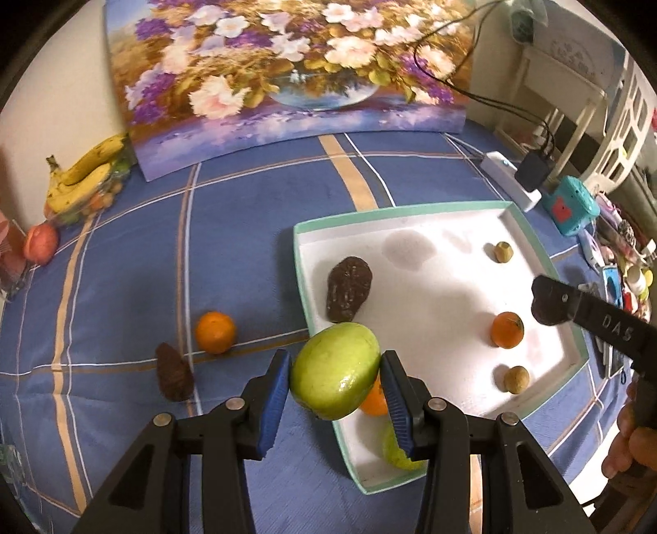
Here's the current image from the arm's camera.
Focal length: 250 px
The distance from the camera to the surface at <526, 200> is 293 millimetres.
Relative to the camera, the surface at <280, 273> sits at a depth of 235 millimetres.
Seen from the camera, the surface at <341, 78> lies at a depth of 278 millimetres.
